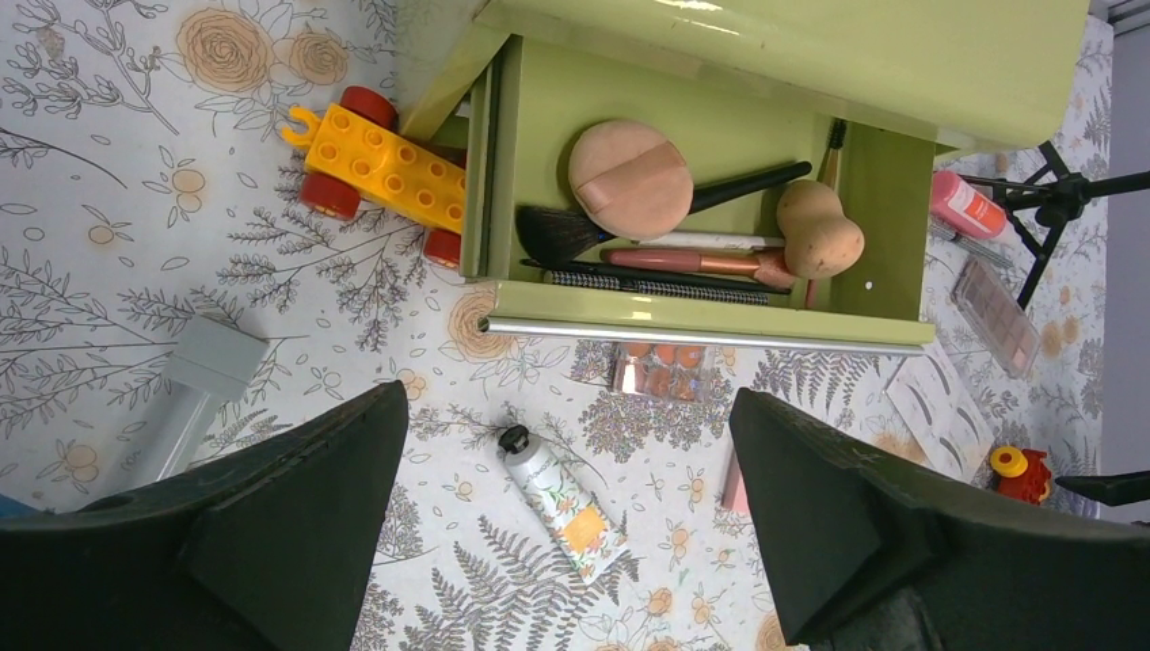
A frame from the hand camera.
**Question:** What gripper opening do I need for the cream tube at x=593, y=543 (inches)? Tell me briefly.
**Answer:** 1.1 inches wide.

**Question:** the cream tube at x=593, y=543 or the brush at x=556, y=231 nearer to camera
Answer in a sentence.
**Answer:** The nearer one is the brush.

